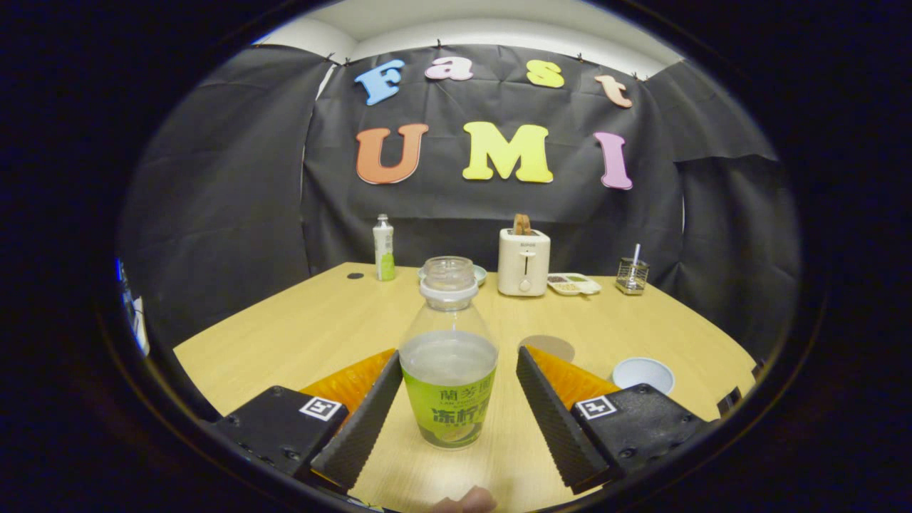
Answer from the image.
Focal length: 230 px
If the image's left-right axis were kept as is, which side of the cup would the bottle near (447,351) be on: left or right?
Answer: Left
If the cup and the bottle near (447,351) traded places, would the bottle near (447,351) then be on the left or right of the cup in the photo?
Answer: Right
Does the bottle near (447,351) fail to be farther from the lens than the white toaster?
Answer: Yes
A curtain is lowered over the photo from its top edge. Which of the bottle near (447,351) or the white toaster gets covered first?
Answer: The white toaster
Towing the white toaster and the bottle near (447,351) away from the lens together, is the white toaster the trailing one?
Answer: No
